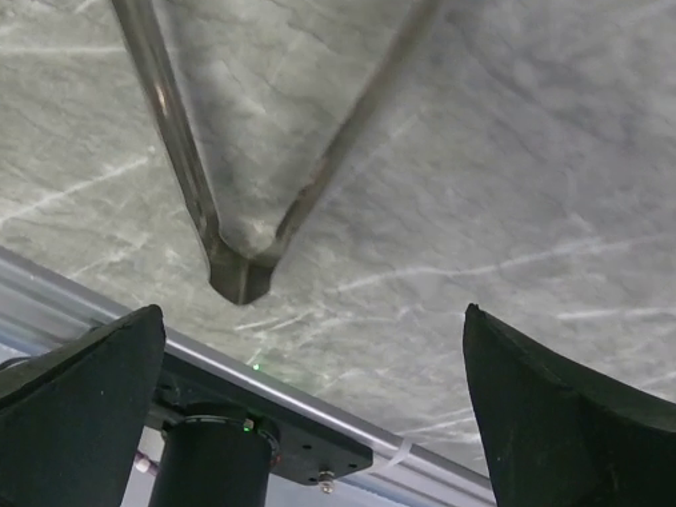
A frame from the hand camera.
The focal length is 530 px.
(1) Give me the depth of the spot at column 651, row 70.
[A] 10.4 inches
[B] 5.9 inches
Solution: B
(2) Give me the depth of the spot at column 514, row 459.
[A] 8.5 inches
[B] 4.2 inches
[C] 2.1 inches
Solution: B
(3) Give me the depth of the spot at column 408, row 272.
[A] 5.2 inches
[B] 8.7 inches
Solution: B
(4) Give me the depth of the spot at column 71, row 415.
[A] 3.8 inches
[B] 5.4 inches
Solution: A
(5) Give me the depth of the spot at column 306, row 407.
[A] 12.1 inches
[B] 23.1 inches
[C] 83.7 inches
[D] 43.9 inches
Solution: A
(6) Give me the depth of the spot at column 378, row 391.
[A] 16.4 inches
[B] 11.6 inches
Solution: B
